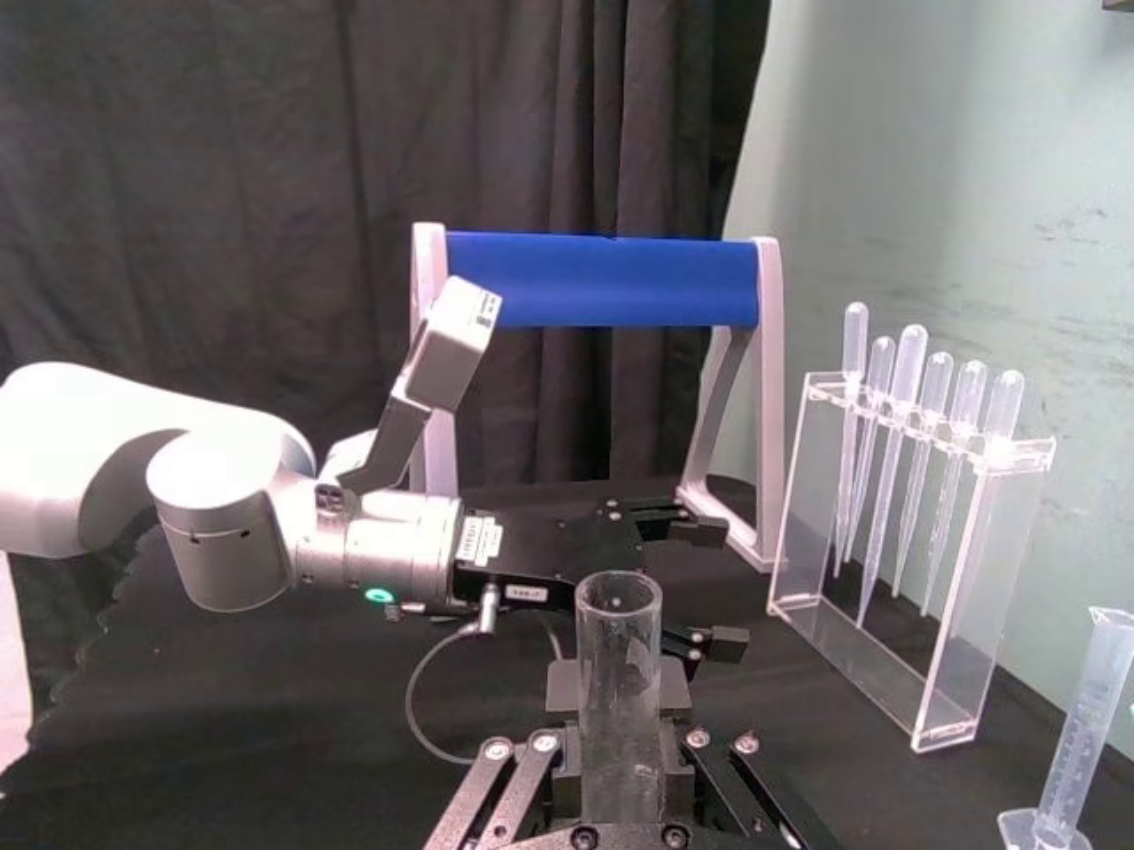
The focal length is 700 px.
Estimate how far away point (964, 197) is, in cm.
82.0
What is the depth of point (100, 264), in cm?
109.0
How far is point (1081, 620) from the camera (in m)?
0.702
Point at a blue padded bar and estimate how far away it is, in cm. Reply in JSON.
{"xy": [557, 282], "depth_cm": 51.9}
